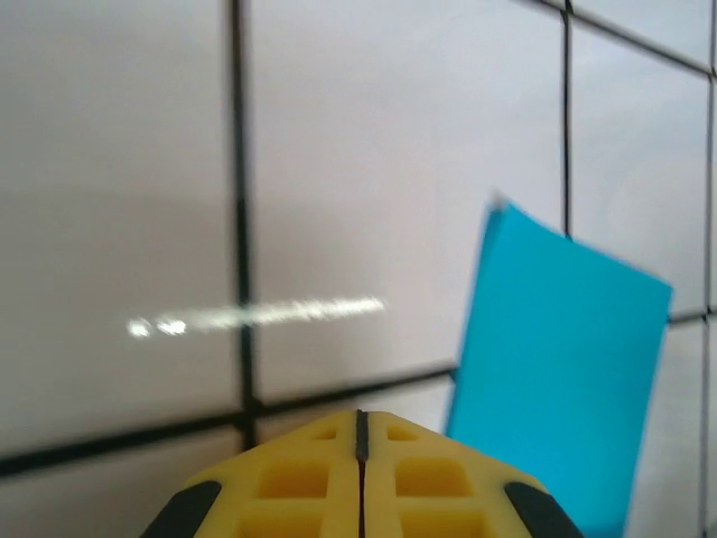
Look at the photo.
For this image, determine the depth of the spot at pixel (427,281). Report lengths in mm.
106 mm.
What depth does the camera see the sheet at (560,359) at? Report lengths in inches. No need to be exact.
Somewhere near 5 in.
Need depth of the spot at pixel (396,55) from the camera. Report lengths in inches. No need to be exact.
The spot at pixel (396,55) sits about 4 in away.
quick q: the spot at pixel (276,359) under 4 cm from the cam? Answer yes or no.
No
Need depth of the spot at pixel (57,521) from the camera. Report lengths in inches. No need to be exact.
I'd estimate 3 in.
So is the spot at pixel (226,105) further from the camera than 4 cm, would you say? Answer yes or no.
Yes
